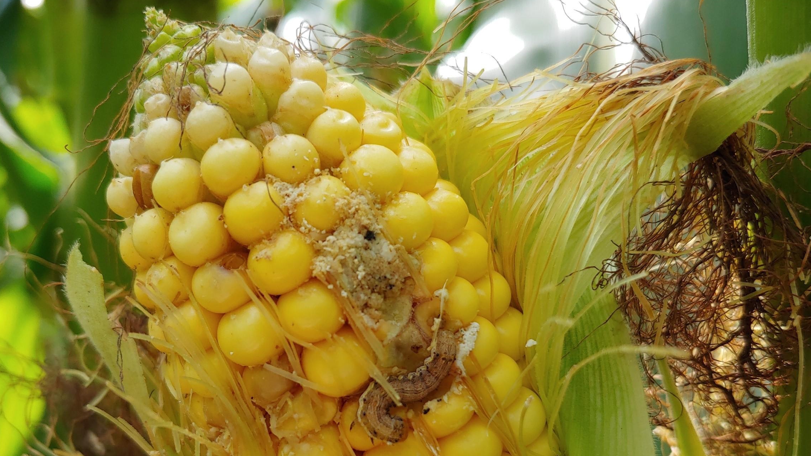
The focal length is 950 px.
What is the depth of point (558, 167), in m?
0.121
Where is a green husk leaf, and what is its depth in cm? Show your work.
Pixel: (103, 327)
Edge pixels: (70, 251), (143, 404)
Apparent size = √((143 - 70)² + (404 - 251)²) = 170 px
Physical size ≈ 2.1 cm
Distance from the camera = focal length · physical size / apparent size = 950 · 2.1 / 170 = 11.7 cm
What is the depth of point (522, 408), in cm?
11.8
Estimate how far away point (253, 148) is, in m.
0.107
